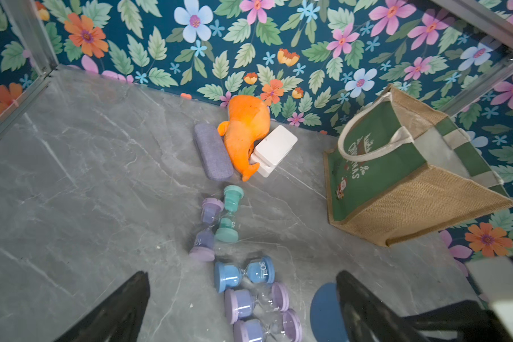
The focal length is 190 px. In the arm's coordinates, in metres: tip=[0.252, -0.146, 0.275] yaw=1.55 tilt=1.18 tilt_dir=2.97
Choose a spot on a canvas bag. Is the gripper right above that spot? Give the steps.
Canvas bag: at (411, 181)
Spot straight below the gripper: (188, 318)
Offset right in the picture ~ 0.327 m
Offset up in the picture ~ 0.176 m
Picture right, in the arm's axes = (cos(yaw), sin(yaw)) = (cos(1.55), sin(1.55)) = (0.021, 1.000)
Picture up, in the arm's axes = (-sin(yaw), cos(yaw)) = (-1.000, 0.021)
Move = offset right * picture right + offset up * picture up = 0.327 * (0.021, 1.000) + 0.176 * (-1.000, 0.021) = (-0.169, 0.331) m
New position = tip + move = (0.252, -0.146) + (-0.169, 0.331) = (0.083, 0.185) m
Distance to move = sqrt((-0.169)**2 + 0.331**2) = 0.372 m
Lined up (within 0.02 m)? 0.372 >= 0.02, so no
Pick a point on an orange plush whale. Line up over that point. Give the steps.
Orange plush whale: at (246, 128)
Spot straight below the gripper: (188, 318)
Offset right in the picture ~ 0.066 m
Offset up in the picture ~ 0.349 m
Picture right, in the arm's axes = (cos(yaw), sin(yaw)) = (cos(1.55), sin(1.55)) = (0.021, 1.000)
Picture up, in the arm's axes = (-sin(yaw), cos(yaw)) = (-1.000, 0.021)
Move = offset right * picture right + offset up * picture up = 0.066 * (0.021, 1.000) + 0.349 * (-1.000, 0.021) = (-0.348, 0.073) m
New position = tip + move = (0.252, -0.146) + (-0.348, 0.073) = (-0.096, -0.073) m
Distance to move = sqrt((-0.348)**2 + 0.073**2) = 0.356 m
Already lined up (within 0.02 m)? 0.356 >= 0.02, so no
